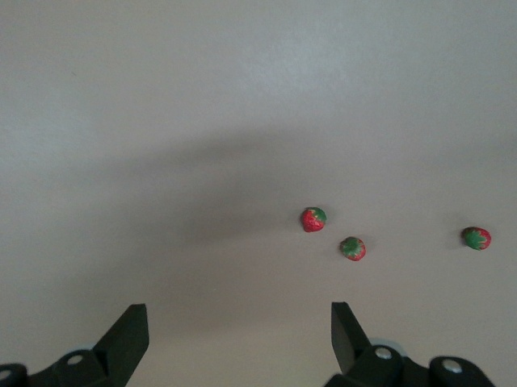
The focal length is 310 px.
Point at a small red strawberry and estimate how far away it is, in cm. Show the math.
Location: (313, 217)
Edge pixels: (301, 219), (325, 219)
Size in pixels = 325 - 301 = 24 px
Actual size ≈ 3.3 cm
Depth = focal length × actual size / size in pixels = 310 × 3.3 / 24 = 42.6 cm
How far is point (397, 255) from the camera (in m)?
0.46
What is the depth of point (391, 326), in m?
0.50
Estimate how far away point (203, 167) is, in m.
0.43
